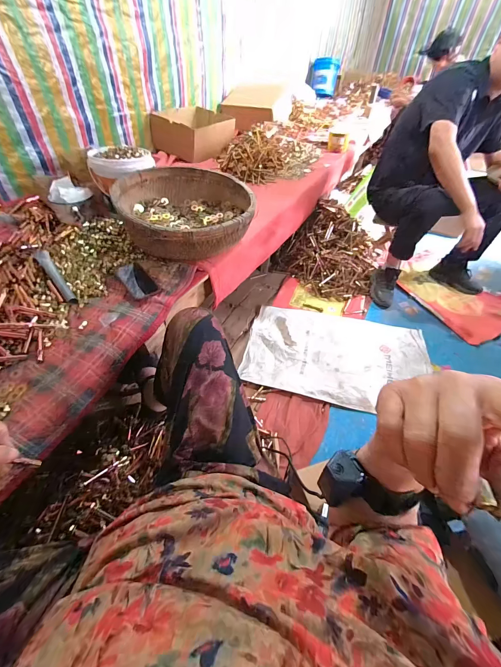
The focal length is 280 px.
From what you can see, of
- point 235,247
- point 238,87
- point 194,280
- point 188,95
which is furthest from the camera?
point 238,87

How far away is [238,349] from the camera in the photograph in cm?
121.6

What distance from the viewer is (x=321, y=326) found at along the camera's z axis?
1352 mm

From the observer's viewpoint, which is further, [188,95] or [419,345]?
[188,95]

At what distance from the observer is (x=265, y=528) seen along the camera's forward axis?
271 mm

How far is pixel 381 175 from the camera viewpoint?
1.386m

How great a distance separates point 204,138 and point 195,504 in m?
1.744

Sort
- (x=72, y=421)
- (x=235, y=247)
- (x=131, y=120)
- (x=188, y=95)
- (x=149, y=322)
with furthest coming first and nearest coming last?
(x=188, y=95) → (x=131, y=120) → (x=235, y=247) → (x=149, y=322) → (x=72, y=421)

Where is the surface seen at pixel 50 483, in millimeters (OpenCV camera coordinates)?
(-522, 392, 718)

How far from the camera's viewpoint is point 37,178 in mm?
1172

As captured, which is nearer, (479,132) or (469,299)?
(479,132)

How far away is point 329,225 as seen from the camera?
1.612 metres

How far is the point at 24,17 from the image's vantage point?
947 millimetres

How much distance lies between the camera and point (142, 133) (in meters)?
1.532

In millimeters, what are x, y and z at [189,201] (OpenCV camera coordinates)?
(-221, -482, 1003)

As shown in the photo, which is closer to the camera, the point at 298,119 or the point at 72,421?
the point at 72,421

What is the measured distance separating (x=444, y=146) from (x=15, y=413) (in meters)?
1.575

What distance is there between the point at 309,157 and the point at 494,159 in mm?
873

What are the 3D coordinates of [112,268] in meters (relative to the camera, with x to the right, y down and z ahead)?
(-0.407, -0.193, 0.816)

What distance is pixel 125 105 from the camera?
54.39 inches

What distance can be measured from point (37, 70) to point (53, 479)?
1.455 meters

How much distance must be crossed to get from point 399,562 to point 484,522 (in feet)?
1.600

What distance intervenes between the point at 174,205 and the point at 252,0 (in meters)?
1.992
